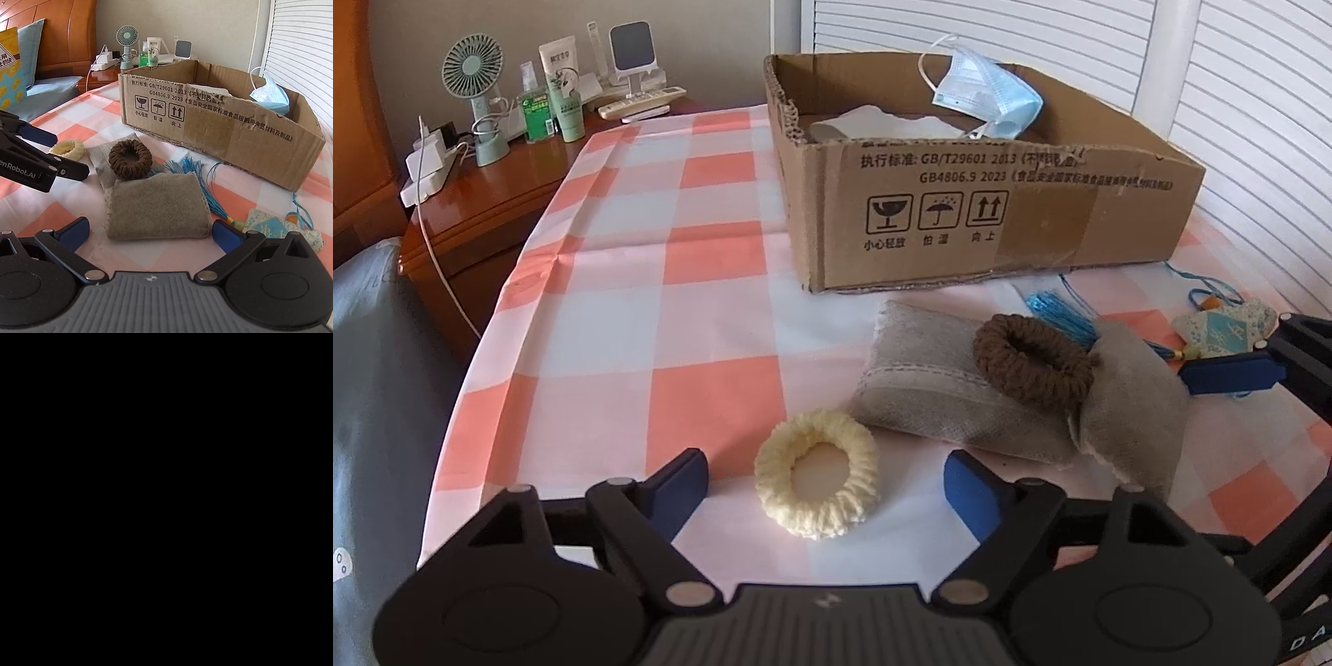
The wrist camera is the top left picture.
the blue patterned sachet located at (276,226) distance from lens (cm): 13.7
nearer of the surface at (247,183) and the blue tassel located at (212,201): blue tassel located at (212,201)
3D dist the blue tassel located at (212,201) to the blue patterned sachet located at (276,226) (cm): 6.4
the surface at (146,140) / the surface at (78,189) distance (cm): 10.9
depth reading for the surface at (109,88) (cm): 38.2
